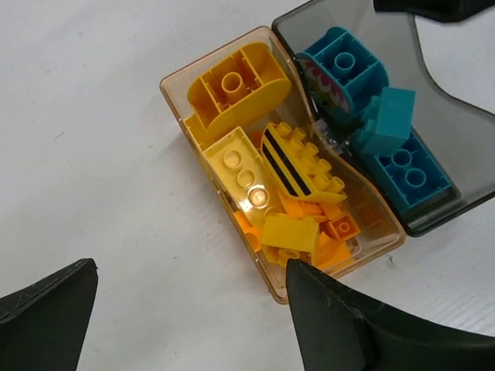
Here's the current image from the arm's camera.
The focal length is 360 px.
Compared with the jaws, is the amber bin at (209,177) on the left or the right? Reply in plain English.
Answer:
In this image, the amber bin at (209,177) sits on the gripper's right.
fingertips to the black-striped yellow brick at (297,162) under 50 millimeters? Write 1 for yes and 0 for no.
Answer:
0
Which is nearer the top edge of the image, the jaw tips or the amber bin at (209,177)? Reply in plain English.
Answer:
The amber bin at (209,177) is nearer the top of the image than the jaw tips.
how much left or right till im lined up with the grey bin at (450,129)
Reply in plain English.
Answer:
Measured sideways from the fingers, the position of the grey bin at (450,129) is 190 millimeters right.
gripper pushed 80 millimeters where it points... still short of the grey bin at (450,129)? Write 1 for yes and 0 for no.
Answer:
1
